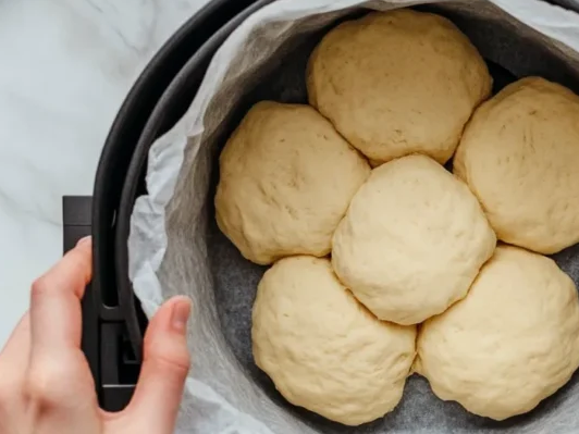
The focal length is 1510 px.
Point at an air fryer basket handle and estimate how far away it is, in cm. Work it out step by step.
Position in the image: (96, 326)
Opposite edges: (69, 196), (118, 409)
Size in the image = √((118 - 69)² + (409 - 196)²) = 219 px
Physical size ≈ 7.8 cm
Depth = focal length × physical size / size in the image = 1510 × 7.8 / 219 = 53.8 cm
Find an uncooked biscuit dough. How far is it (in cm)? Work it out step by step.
Position in the image: (397, 83)
Opposite edges: (307, 74), (489, 91)
Size in the image = √((489 - 307)² + (91 - 74)²) = 183 px
Physical size ≈ 7.4 cm
Depth = focal length × physical size / size in the image = 1510 × 7.4 / 183 = 61.1 cm
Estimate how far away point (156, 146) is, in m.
0.526
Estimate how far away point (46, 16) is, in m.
0.630
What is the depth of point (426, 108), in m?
0.607
